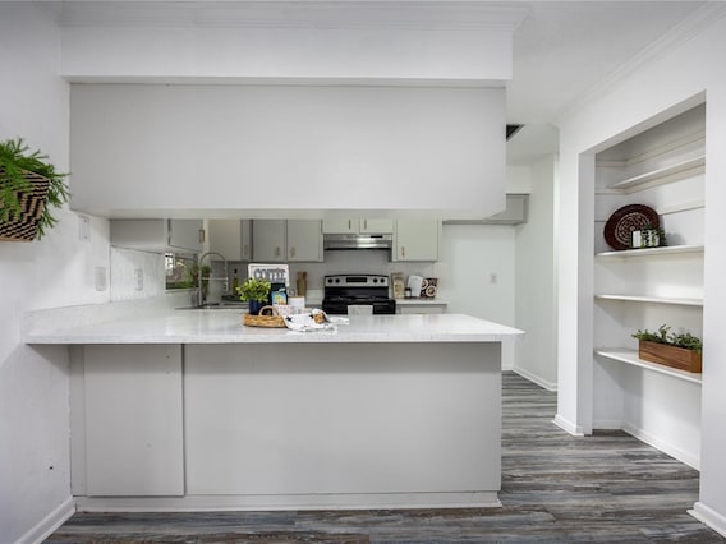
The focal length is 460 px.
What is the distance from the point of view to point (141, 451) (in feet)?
7.57

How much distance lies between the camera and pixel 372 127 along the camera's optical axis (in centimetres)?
247

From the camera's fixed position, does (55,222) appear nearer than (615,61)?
Yes

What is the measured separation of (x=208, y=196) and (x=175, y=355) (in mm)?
829

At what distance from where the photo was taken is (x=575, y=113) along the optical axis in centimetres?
345

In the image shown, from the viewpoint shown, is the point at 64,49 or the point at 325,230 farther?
the point at 325,230

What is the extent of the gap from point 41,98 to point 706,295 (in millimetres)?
3299

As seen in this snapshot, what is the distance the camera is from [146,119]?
8.09ft

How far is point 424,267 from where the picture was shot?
18.3 ft

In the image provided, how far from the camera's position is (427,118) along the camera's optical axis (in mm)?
2469

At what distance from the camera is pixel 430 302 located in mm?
5008

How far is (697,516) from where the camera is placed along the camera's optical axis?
2.22 m

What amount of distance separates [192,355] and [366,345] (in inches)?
33.8

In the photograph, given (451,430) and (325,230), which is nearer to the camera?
(451,430)

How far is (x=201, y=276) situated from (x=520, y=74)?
320 centimetres

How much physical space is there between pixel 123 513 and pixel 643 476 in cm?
285

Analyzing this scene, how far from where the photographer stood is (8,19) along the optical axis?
1.99m

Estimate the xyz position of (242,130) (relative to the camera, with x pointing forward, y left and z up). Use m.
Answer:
(2.46, 0.63, 0.74)

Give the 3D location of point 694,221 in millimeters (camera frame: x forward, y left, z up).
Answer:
(2822, -2070, 315)

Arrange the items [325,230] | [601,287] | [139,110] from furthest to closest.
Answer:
1. [325,230]
2. [601,287]
3. [139,110]

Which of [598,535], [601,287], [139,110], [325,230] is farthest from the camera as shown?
[325,230]

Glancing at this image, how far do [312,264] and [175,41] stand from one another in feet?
10.7

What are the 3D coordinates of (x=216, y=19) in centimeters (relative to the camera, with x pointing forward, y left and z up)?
(231, 72, 124)
